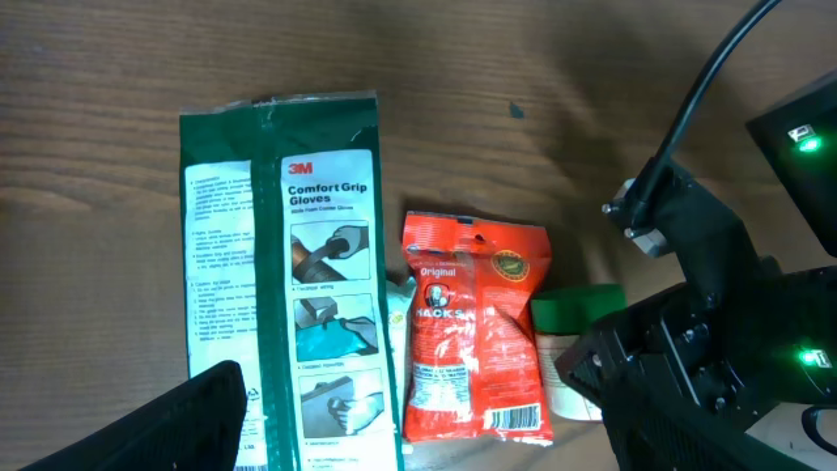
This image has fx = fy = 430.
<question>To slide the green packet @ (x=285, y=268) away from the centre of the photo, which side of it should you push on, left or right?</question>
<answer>right</answer>
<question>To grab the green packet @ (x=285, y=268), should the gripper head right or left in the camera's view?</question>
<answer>left</answer>
